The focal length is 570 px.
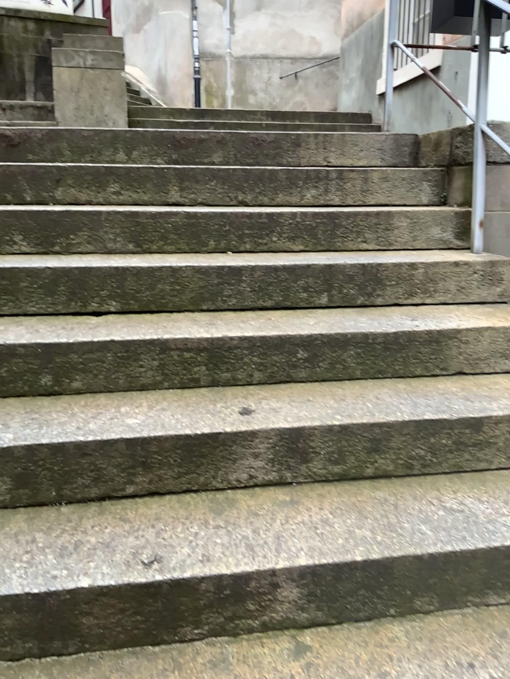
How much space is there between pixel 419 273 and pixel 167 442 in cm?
117

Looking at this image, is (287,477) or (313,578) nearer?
(313,578)

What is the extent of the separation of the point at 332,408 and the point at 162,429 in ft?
1.53

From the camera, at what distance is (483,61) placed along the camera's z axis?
6.91 feet

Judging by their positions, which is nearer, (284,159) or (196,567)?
(196,567)

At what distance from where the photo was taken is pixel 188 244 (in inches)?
84.4

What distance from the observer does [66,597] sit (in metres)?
1.11

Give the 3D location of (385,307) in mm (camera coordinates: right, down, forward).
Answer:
(476, -88, 2061)

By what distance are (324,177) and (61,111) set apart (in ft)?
7.62

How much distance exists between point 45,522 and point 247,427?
527 millimetres

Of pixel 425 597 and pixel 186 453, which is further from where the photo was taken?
pixel 186 453

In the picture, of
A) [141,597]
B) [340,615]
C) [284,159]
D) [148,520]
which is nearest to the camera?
[141,597]

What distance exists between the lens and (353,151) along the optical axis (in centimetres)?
288

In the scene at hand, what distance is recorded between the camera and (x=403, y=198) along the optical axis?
254 centimetres

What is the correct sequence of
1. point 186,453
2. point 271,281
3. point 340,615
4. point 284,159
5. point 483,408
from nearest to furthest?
1. point 340,615
2. point 186,453
3. point 483,408
4. point 271,281
5. point 284,159

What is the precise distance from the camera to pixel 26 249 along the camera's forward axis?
6.78 feet

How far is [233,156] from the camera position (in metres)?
2.74

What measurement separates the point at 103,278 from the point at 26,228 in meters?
0.48

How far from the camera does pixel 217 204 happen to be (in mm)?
2338

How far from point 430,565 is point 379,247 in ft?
4.29

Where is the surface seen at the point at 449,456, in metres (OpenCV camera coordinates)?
(0.53, 0.34, 1.53)

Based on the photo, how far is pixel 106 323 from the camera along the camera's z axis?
1.80 metres

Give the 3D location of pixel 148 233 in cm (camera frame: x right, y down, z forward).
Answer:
(-40, -38, 218)
